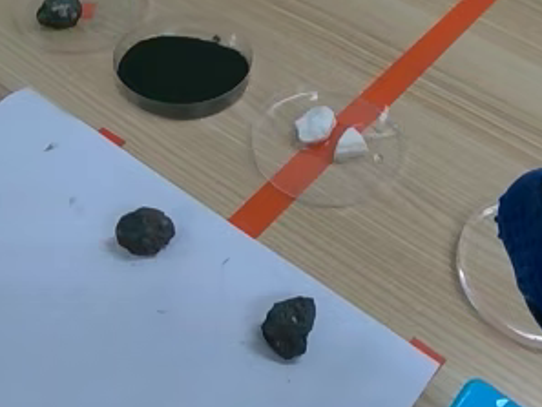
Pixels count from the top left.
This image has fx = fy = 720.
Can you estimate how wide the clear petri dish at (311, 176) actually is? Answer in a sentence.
A grasp on the clear petri dish at (311, 176) requires a jaw opening of about 91 mm.

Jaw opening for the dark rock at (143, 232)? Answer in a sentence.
The width across the dark rock at (143, 232) works out to 26 mm.

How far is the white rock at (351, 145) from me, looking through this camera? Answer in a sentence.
The white rock at (351, 145) is at a depth of 417 mm.

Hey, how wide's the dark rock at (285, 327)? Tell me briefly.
Edge to edge, the dark rock at (285, 327) spans 22 mm.

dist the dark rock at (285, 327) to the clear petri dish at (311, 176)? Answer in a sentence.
The actual distance between the dark rock at (285, 327) and the clear petri dish at (311, 176) is close to 108 mm.

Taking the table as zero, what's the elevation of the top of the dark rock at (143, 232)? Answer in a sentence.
The top of the dark rock at (143, 232) is 19 mm above the table.

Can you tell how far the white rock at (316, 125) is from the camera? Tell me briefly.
The depth of the white rock at (316, 125) is 422 mm.

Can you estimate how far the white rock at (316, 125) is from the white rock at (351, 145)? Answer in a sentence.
The Euclidean distance from the white rock at (351, 145) to the white rock at (316, 125) measures 24 mm.

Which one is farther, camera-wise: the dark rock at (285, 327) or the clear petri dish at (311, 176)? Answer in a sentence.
Comparing how far the dark rock at (285, 327) and the clear petri dish at (311, 176) are from the camera, the farther is the clear petri dish.

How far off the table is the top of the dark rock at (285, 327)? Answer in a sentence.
Measured up from the table, the highest point of the dark rock at (285, 327) is at 19 mm.

